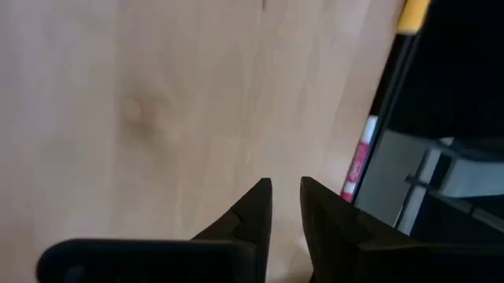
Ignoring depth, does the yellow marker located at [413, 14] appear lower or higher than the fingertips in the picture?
higher
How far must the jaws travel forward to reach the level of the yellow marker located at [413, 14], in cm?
19 cm
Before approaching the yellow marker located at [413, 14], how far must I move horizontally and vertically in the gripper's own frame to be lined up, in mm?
149 mm to the right / 91 mm up
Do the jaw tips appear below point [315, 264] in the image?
no
